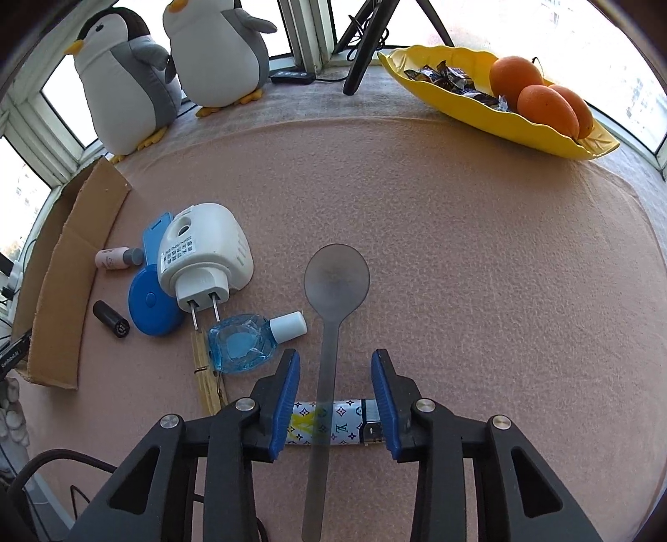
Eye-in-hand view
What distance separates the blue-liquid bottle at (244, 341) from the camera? About 0.129 meters.
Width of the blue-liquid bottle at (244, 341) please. About 0.027 meters.
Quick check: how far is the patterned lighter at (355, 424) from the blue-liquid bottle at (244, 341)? About 0.070 meters.
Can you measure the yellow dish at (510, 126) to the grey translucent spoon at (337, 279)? About 0.184 meters.
